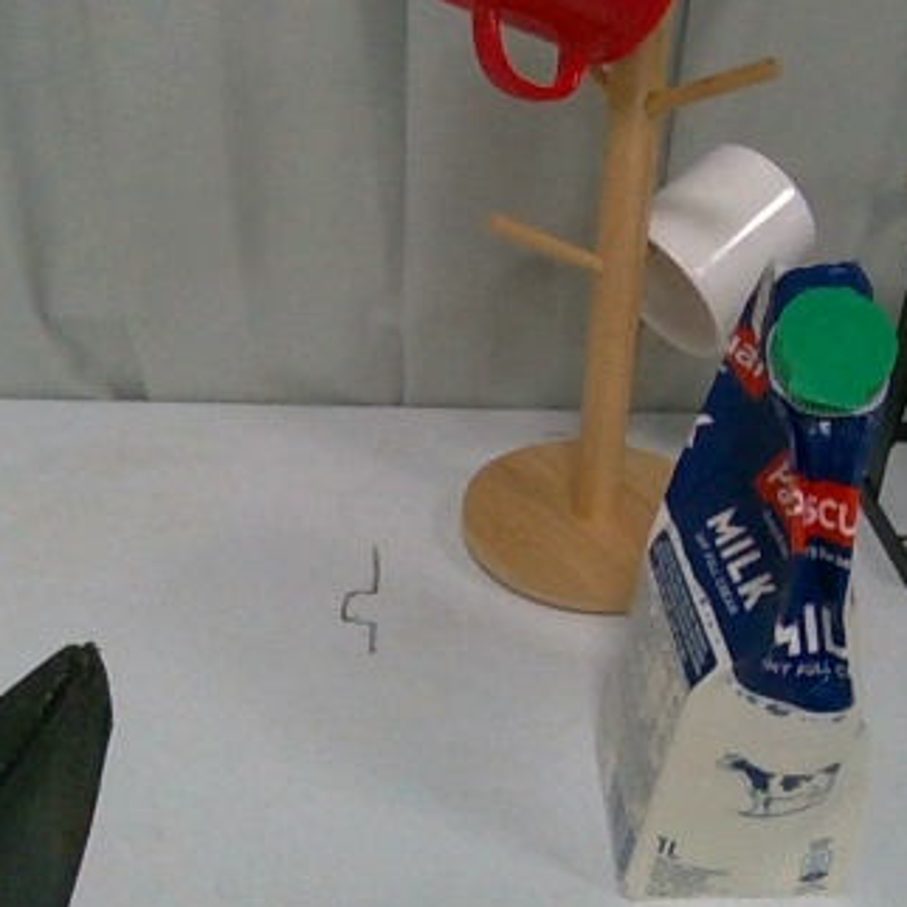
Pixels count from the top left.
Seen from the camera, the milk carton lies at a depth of 318 mm.
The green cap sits 280 mm from the camera.
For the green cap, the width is 29 mm.
